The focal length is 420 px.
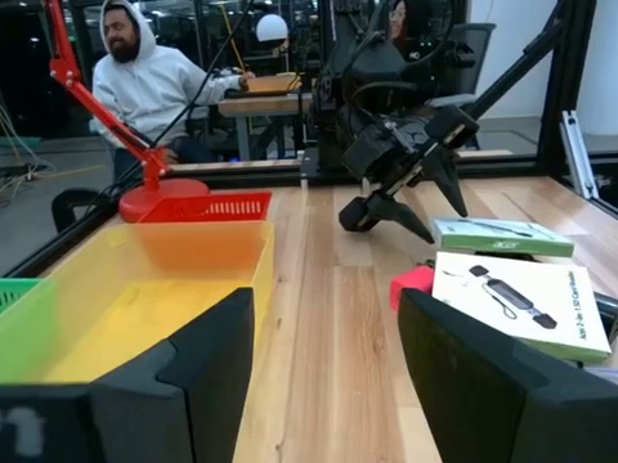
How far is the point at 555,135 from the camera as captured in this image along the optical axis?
70.0 centimetres

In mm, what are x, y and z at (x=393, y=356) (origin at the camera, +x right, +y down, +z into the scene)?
(68, 102, 339)

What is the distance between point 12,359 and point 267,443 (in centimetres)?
20.6

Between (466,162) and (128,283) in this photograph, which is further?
(466,162)

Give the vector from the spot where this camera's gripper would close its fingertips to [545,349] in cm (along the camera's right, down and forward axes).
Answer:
(16.0, 6.3, 18.7)

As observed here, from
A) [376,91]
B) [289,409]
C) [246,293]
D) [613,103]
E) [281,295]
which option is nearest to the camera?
[246,293]

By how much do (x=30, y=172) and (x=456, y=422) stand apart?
4720 millimetres

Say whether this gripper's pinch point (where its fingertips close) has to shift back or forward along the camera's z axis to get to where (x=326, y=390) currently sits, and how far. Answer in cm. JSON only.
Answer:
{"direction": "forward", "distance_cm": 20.0}

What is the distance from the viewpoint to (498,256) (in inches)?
15.54

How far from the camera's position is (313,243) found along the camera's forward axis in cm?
53.7

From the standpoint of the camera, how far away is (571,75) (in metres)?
0.667

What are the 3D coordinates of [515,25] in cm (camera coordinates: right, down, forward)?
(161.0, -161.4, 331.5)

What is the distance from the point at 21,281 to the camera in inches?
14.21

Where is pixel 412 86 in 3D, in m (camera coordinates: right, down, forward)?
(0.112, -0.158, 0.461)

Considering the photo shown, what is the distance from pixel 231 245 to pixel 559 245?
0.319 m

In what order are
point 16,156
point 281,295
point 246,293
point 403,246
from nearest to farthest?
point 246,293 < point 281,295 < point 403,246 < point 16,156

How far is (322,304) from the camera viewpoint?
1.355 feet

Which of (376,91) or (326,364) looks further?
(376,91)

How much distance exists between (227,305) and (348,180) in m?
0.662

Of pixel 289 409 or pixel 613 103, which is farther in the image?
pixel 613 103

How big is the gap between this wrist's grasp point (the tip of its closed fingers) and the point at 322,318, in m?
0.287

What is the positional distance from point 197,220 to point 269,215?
11.4cm

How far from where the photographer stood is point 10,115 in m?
4.333

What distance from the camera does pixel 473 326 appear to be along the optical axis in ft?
0.271

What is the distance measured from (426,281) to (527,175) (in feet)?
1.532

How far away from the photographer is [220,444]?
0.242 ft

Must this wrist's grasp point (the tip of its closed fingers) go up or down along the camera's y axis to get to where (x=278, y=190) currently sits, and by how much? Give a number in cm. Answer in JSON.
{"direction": "up", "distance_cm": 9.1}
